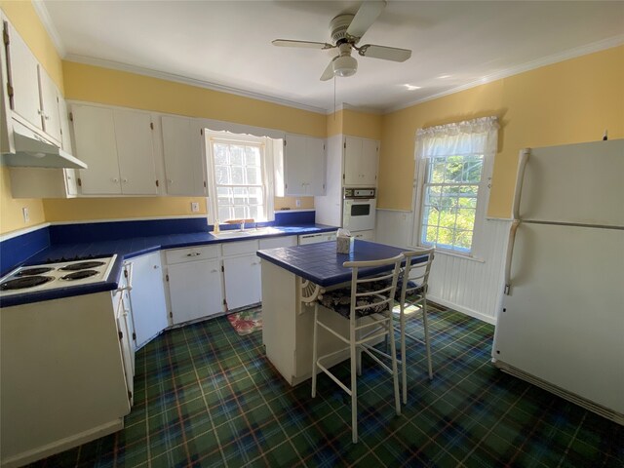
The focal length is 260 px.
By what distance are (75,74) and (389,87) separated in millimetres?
3098

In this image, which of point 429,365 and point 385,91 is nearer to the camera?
point 429,365

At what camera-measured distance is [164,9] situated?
1683 mm

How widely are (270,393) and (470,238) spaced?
8.69 feet

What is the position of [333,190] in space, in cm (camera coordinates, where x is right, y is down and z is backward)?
(32, -63, -372)

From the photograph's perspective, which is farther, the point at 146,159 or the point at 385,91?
the point at 385,91

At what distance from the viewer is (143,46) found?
6.97 feet

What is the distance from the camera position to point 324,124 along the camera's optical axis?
384 cm

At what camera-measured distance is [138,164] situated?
256 cm

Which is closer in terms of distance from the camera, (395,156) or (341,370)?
(341,370)

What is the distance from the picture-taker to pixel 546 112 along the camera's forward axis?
7.68ft

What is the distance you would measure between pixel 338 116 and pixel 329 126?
0.24 meters

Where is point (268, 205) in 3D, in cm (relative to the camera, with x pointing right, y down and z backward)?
(-62, -41, -365)

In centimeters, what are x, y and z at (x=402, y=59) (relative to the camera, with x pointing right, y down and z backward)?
(64, -124, -182)

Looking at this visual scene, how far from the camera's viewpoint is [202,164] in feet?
9.37

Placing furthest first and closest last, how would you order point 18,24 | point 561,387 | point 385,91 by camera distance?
point 385,91 → point 561,387 → point 18,24

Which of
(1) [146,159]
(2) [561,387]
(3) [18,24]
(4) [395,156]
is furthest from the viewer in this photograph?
(4) [395,156]

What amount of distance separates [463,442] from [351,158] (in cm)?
317

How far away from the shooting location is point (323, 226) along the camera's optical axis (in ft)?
12.3

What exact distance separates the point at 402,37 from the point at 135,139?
258cm

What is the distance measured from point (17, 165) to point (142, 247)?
37.3 inches

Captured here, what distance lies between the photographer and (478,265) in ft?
9.46

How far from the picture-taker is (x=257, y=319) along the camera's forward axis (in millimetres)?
2873
